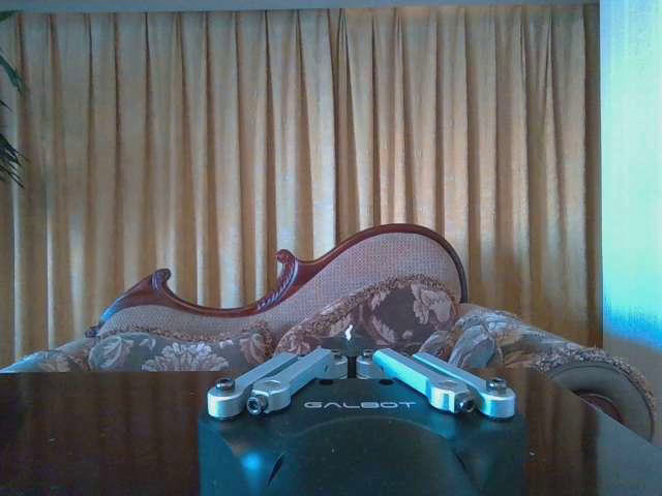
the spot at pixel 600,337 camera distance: 2.33 m
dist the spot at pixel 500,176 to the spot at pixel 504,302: 0.75 m
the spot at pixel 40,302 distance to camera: 2.34 m
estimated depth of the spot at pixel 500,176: 2.39 m
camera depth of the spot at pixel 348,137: 2.37 m
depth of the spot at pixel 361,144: 2.37 m
